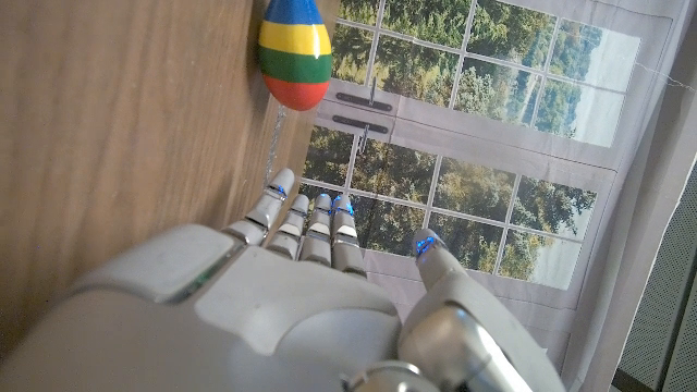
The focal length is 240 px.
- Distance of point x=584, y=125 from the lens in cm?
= 57
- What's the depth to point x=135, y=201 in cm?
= 11
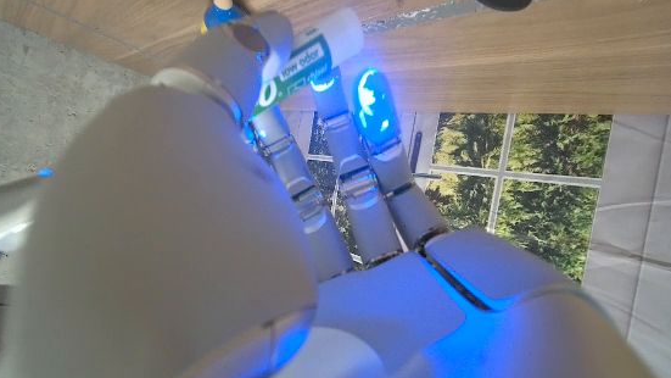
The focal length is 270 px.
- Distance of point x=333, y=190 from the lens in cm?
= 66
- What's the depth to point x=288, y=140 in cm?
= 15
